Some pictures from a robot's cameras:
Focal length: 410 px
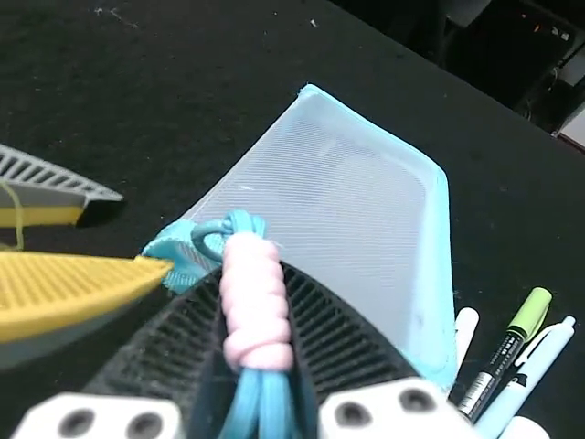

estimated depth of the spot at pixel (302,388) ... 0.089 metres.
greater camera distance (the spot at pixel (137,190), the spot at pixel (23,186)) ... The spot at pixel (137,190).
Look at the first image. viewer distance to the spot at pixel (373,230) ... 0.276 metres.
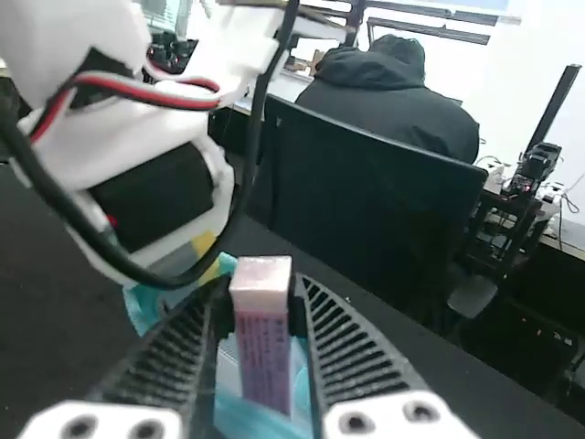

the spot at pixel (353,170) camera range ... 0.738 metres.
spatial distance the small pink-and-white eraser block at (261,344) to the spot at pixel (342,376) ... 0.046 metres.
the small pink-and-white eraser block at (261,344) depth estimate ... 0.128 metres.
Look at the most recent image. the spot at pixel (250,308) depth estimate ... 0.122 metres.
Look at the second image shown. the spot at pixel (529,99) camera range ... 1.917 metres.
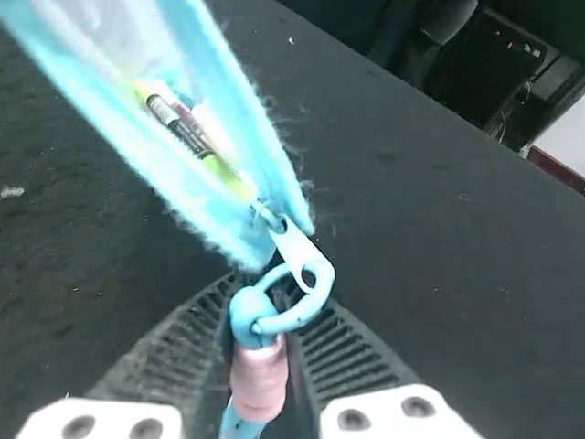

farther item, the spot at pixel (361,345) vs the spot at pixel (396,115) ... The spot at pixel (396,115).
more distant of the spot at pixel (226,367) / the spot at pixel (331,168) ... The spot at pixel (331,168).
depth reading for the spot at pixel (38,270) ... 0.237 metres.
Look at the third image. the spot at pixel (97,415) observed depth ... 0.073 metres.
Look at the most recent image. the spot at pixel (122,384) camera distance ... 0.084 metres.
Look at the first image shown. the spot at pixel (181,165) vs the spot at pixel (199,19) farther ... The spot at pixel (199,19).
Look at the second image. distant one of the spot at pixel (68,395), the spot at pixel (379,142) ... The spot at pixel (379,142).
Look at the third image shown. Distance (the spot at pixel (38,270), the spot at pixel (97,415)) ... 0.196 metres.
